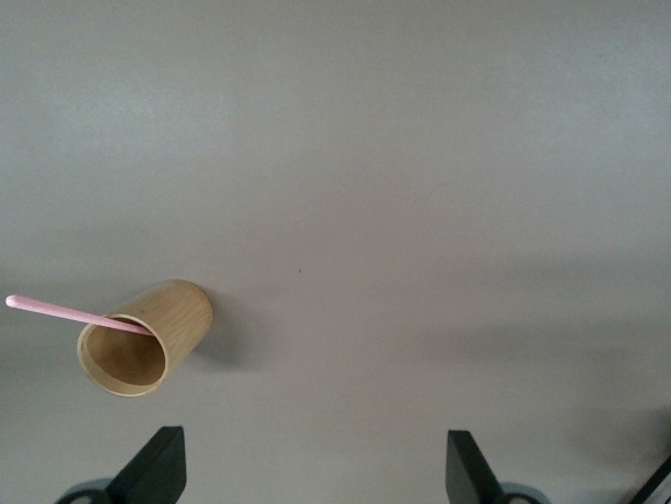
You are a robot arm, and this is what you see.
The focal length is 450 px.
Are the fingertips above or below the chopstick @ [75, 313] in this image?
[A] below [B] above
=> [A]
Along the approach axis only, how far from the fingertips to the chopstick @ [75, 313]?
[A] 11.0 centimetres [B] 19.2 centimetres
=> [B]
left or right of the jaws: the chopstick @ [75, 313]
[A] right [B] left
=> [B]
